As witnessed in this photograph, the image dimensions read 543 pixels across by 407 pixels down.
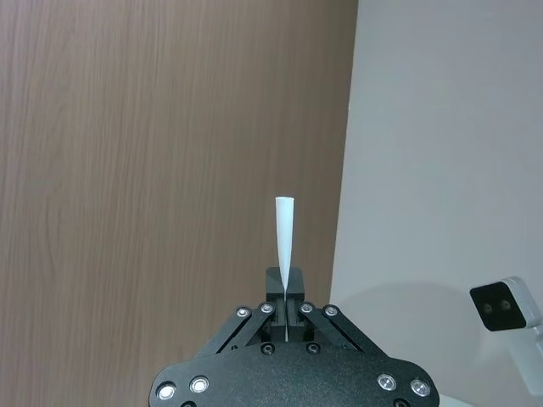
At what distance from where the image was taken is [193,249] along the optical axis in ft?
1.579

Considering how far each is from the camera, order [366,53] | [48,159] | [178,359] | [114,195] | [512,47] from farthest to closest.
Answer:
[366,53]
[512,47]
[178,359]
[114,195]
[48,159]

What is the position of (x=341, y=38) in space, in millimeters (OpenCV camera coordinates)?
(159, -375, 747)

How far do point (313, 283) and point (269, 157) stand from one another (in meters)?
0.341

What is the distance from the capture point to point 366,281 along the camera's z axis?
79.7 centimetres

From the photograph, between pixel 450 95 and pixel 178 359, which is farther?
pixel 450 95

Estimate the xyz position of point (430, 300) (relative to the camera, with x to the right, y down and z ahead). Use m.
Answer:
(0.344, 0.206, 0.713)

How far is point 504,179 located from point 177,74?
602mm

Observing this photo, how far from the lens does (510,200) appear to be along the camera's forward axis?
616 mm

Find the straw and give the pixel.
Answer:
[283,229]

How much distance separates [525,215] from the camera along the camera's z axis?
0.602 metres

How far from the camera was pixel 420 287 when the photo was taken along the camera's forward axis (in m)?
0.724

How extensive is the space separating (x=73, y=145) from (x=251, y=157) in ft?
0.916

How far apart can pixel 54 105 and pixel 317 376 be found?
1.116 ft

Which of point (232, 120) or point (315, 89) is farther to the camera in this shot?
point (315, 89)

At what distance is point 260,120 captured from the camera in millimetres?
565

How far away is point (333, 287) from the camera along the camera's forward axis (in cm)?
84.9

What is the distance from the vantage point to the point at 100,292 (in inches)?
14.83
